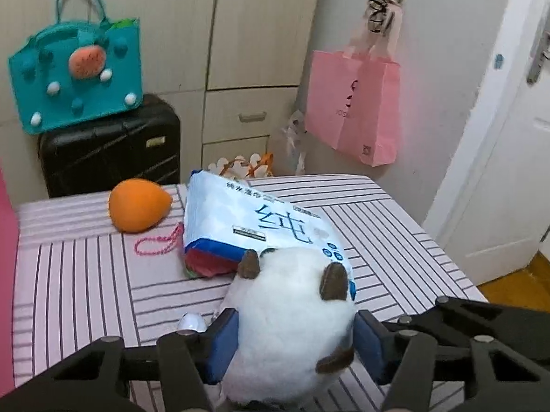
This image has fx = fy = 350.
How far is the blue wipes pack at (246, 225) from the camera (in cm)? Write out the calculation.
Actual size ≈ 11.3 cm
Edges: (185, 209), (344, 252)
Size in pixels = √((344 - 185)² + (252 - 209)²) = 165 px
Depth = focal length · actual size / size in pixels = 350 · 11.3 / 165 = 24.0 cm
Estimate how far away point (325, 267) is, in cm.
15.2
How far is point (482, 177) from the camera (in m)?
0.781
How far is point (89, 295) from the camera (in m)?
0.198
